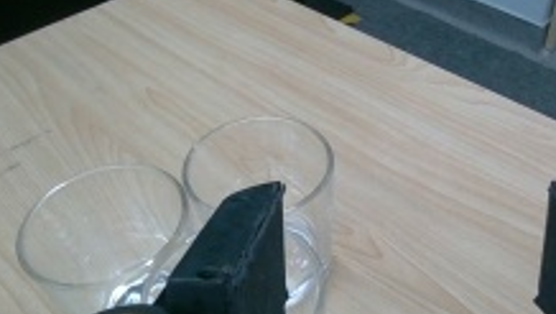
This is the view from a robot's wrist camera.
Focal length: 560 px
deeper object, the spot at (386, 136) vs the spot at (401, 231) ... the spot at (386, 136)
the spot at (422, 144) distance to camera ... 39.5 cm
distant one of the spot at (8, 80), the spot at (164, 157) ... the spot at (8, 80)
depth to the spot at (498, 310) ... 28.9 cm
